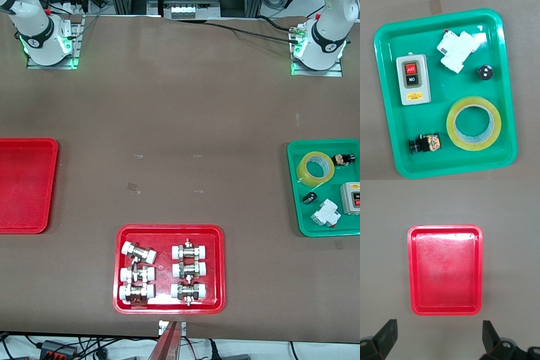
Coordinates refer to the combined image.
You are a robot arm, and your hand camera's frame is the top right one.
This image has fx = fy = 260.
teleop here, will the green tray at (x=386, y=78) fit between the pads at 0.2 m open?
No.
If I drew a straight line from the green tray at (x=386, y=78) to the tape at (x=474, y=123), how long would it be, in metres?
About 0.211 m.
